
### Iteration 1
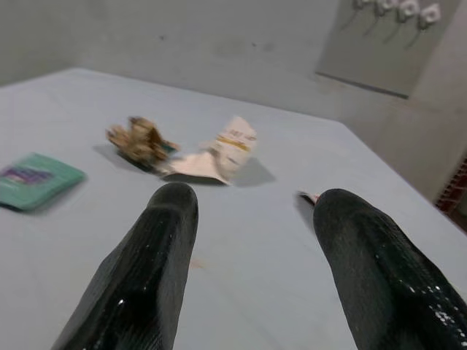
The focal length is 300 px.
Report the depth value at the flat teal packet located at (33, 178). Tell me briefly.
Roughly 29.5 centimetres from the viewpoint.
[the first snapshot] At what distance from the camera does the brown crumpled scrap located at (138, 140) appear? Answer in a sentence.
I'd say 36.4 centimetres.

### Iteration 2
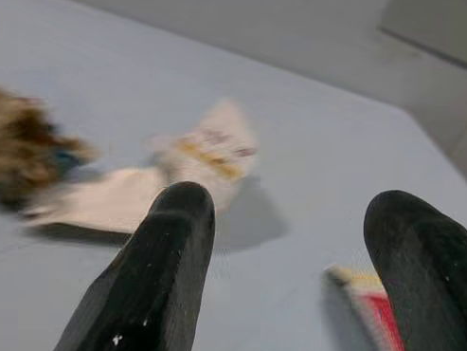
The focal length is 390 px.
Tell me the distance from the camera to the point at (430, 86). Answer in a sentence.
The depth is 77.0 centimetres.
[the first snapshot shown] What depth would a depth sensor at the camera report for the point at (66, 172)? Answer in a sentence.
It's roughly 32.1 centimetres from the lens.
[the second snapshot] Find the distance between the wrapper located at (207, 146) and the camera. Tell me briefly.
26.6 centimetres from the camera.
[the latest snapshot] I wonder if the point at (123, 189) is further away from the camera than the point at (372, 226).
Yes
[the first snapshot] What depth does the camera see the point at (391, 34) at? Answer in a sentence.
That's 82.2 centimetres.
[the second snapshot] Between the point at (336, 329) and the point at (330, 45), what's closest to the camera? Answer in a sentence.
The point at (336, 329) is closer.
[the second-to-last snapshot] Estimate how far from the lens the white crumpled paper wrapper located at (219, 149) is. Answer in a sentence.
The depth is 40.4 centimetres.
